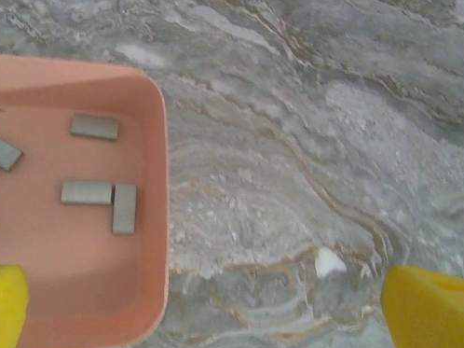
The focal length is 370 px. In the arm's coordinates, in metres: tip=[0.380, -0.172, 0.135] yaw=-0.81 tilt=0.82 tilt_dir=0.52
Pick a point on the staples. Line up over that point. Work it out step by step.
Staples: at (87, 193)
Where the gripper would land: (161, 284)
Offset right in the image ≈ -0.038 m
Offset up in the image ≈ 0.047 m
Image right, in the arm's axes = (cos(yaw), sin(yaw)) = (cos(-0.81), sin(-0.81)) = (0.689, -0.724)
Image up, in the arm's axes = (-sin(yaw), cos(yaw)) = (0.724, 0.689)
Move = offset right × image right + offset up × image up = -0.038 × (0.689, -0.724) + 0.047 × (0.724, 0.689) = (0.008, 0.060) m
New position = tip + move = (0.380, -0.172) + (0.008, 0.060) = (0.388, -0.112) m
Length of the move = √(0.008² + 0.060²) = 0.061 m
Lined up to begin with (within 0.02 m)? 0.061 ≥ 0.02, so no
